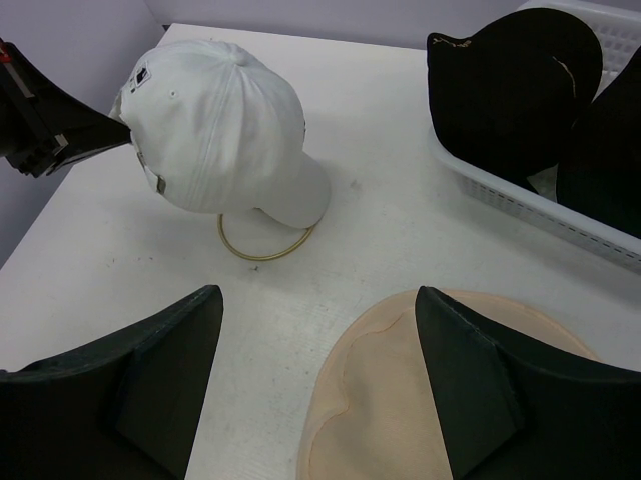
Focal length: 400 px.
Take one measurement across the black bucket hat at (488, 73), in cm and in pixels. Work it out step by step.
Actual size ≈ 16.9 cm
Edge pixels: (427, 45), (577, 115)
Size in the image = sqrt((577 - 427)^2 + (115 - 45)^2) = 166 px
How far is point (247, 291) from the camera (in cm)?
49.7
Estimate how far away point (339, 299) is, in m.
0.468
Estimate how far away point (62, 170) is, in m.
0.679
